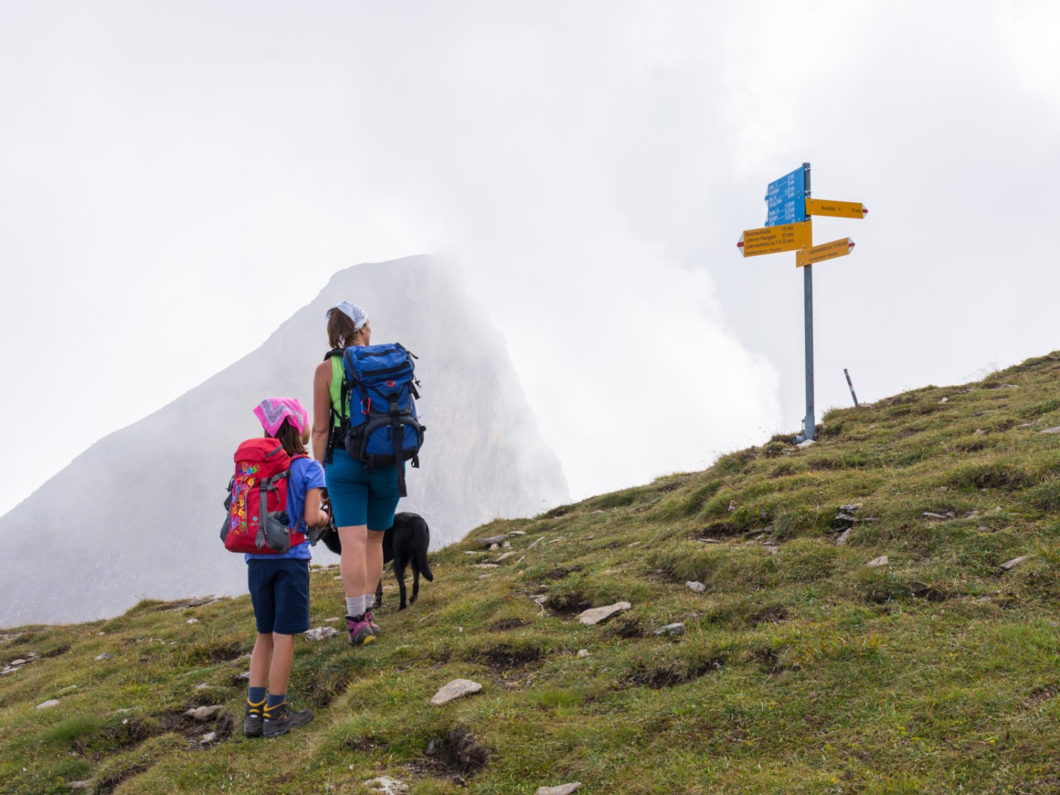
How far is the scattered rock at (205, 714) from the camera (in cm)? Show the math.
Edge pixels: (184, 715), (219, 712)
Real size ≈ 33.2 cm
Size in pixels = √((219 − 184)² + (715 − 712)²) = 35 px
Focal length ≈ 640 px
Depth = focal length × real size / size in pixels = 640 × 33.2 / 35 = 607.1 cm
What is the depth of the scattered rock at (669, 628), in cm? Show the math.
Edge pixels: (653, 634), (685, 627)
Real size ≈ 26.6 cm
Size in pixels = √((685 − 653)² + (634 − 627)²) = 33 px
Depth = focal length × real size / size in pixels = 640 × 26.6 / 33 = 515.9 cm
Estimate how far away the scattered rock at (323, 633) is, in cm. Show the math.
Edge pixels: (306, 638), (338, 630)
Real size ≈ 38.2 cm
Size in pixels = √((338 − 306)² + (638 − 630)²) = 33 px
Depth = focal length × real size / size in pixels = 640 × 38.2 / 33 = 740.8 cm
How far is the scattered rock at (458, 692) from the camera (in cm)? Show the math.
Edge pixels: (430, 703), (481, 685)
Real size ≈ 40.5 cm
Size in pixels = √((481 − 430)² + (703 − 685)²) = 54 px
Depth = focal length × real size / size in pixels = 640 × 40.5 / 54 = 480.0 cm
